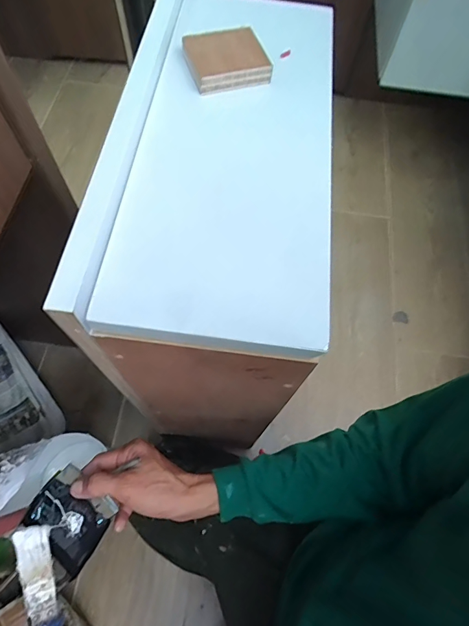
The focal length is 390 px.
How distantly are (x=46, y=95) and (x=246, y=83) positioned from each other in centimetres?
120.1

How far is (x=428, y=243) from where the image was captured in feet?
3.33

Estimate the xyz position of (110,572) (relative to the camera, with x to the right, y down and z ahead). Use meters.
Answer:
(-0.227, 0.474, 0.709)

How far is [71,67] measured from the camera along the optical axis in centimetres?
123.9

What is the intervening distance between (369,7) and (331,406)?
97.7 cm

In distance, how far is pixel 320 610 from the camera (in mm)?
378

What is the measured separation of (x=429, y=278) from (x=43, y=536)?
96.4 centimetres

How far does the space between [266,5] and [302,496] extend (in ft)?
1.63

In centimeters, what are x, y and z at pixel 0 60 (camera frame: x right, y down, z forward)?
(-17.2, -18.5, 28.5)

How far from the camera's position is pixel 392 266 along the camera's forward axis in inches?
40.07

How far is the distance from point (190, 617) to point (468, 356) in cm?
79.2

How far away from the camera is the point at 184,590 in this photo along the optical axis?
70.8cm

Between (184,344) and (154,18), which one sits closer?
(184,344)

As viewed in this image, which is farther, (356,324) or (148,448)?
(356,324)

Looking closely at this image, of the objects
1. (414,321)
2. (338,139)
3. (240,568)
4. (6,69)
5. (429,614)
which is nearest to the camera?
(429,614)

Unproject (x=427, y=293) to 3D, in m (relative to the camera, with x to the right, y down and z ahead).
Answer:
(0.478, -0.047, 0.963)

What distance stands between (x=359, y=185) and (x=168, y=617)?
4.259ft

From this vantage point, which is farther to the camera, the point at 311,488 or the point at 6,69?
the point at 311,488

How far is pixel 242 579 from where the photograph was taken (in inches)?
19.93

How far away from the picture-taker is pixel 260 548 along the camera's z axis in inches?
20.14

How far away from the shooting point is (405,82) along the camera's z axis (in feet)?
2.67

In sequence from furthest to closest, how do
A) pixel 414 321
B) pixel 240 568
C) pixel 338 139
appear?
1. pixel 338 139
2. pixel 414 321
3. pixel 240 568

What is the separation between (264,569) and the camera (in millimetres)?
498
